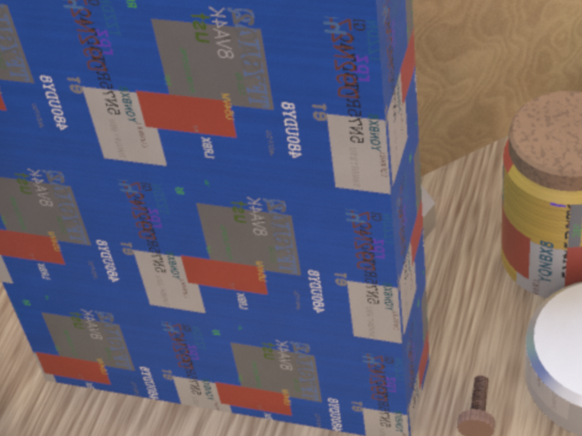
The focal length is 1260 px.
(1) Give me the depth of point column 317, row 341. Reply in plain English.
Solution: Point column 317, row 341 has a depth from the camera of 61.3 cm.
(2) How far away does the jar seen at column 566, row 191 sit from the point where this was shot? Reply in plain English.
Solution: The camera depth at the jar seen at column 566, row 191 is 64.6 cm.
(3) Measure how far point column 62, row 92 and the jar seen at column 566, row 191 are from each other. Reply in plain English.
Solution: The distance of point column 62, row 92 from the jar seen at column 566, row 191 is about 26.8 cm.
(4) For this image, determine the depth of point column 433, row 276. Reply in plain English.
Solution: The camera depth at point column 433, row 276 is 73.4 cm.
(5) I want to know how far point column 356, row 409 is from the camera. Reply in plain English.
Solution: The camera depth at point column 356, row 409 is 64.9 cm.
